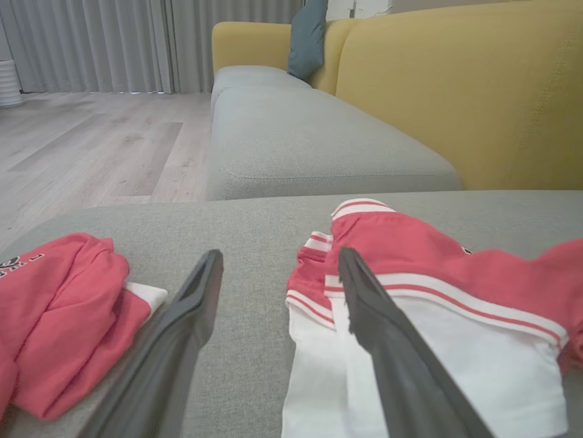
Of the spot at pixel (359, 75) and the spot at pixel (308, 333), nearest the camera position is the spot at pixel (308, 333).
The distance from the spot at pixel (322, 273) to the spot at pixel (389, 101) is 97.1 cm.
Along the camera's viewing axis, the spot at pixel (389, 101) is 104.6 cm out.
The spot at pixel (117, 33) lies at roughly 300.3 cm from the camera.
